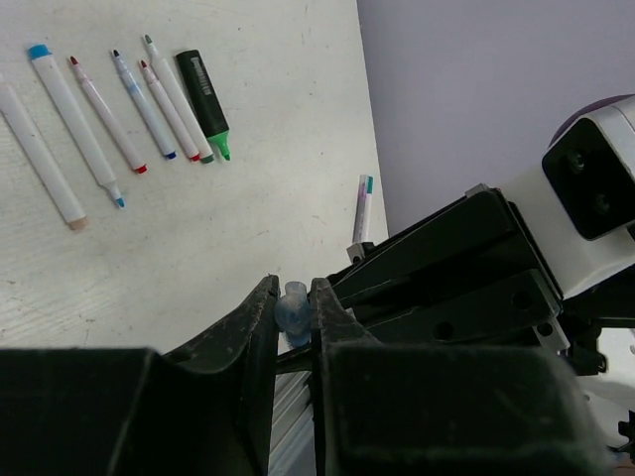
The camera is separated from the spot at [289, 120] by 47.4 cm.
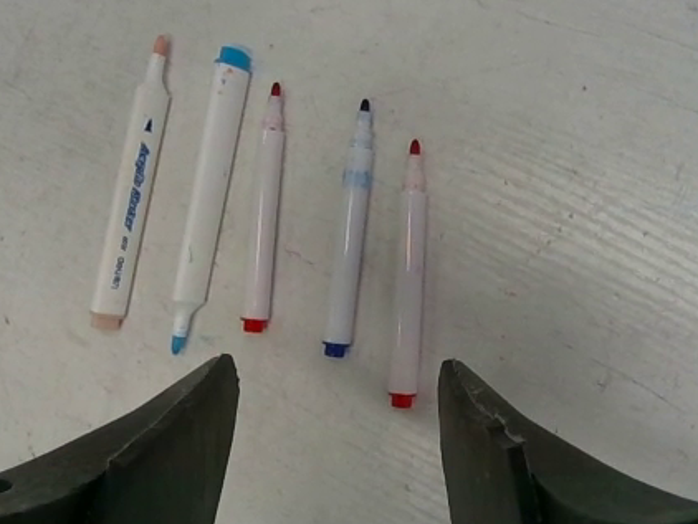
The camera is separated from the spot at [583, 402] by 20.0 cm.
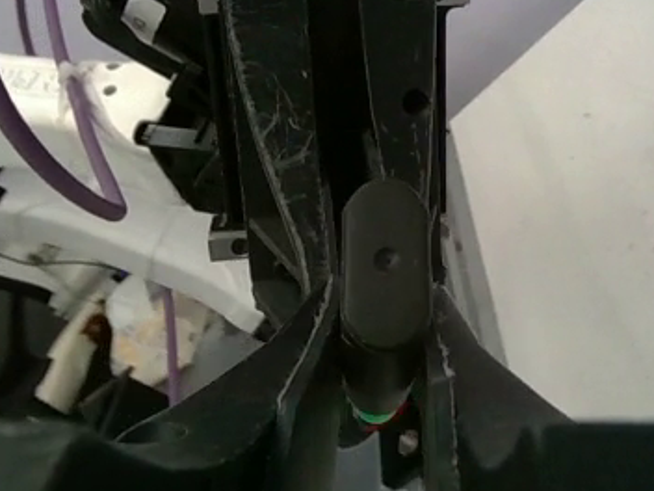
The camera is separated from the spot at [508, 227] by 59.5 cm.
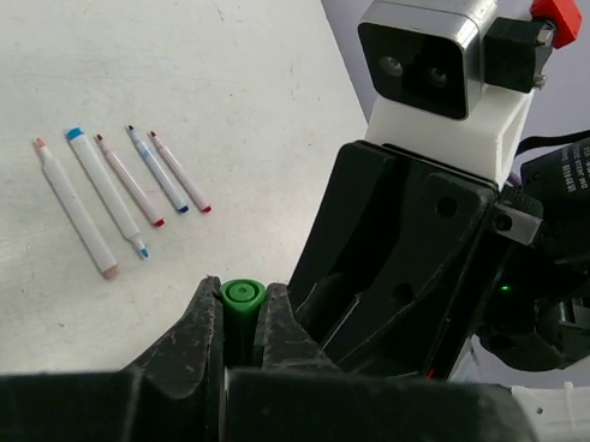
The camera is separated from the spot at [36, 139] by 32.8 cm.
